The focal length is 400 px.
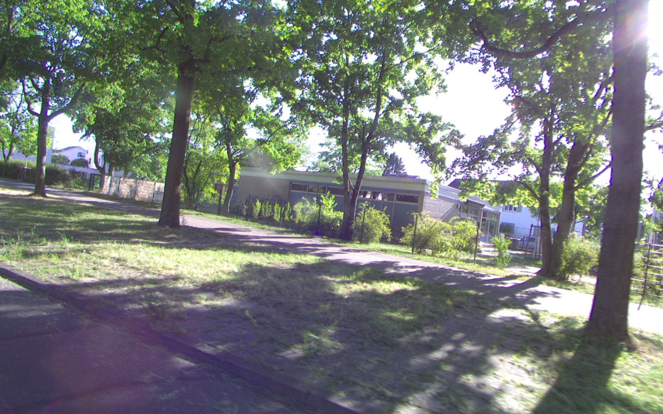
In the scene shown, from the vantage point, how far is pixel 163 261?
7866mm

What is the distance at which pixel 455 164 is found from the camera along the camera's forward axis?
15285 millimetres

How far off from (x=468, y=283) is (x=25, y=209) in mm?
15103

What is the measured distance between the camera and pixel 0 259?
6587 millimetres

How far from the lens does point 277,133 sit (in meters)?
24.9

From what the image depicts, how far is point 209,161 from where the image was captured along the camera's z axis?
90.3 ft

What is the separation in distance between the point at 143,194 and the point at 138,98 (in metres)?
6.36

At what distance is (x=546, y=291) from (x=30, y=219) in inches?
567

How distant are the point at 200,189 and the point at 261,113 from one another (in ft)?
20.2

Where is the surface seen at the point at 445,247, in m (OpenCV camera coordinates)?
(5.18, 1.75, 17.93)

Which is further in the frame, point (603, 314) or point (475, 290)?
point (475, 290)

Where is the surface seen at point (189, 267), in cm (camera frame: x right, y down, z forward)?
(-264, 108, 763)

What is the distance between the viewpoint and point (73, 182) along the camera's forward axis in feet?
116

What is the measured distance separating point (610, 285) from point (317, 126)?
19.4 m

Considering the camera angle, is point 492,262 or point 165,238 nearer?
point 165,238

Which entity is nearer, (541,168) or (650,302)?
(650,302)

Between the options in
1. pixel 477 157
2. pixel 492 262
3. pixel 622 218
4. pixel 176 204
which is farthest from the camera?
pixel 492 262

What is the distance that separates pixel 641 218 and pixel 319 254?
8.68m

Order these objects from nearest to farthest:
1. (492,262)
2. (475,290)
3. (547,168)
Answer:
(475,290), (547,168), (492,262)

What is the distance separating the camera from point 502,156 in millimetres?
15489

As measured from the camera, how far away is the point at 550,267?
45.9 ft

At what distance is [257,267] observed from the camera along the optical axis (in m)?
8.42

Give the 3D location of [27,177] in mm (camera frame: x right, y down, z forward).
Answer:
(-29464, -2718, 40791)
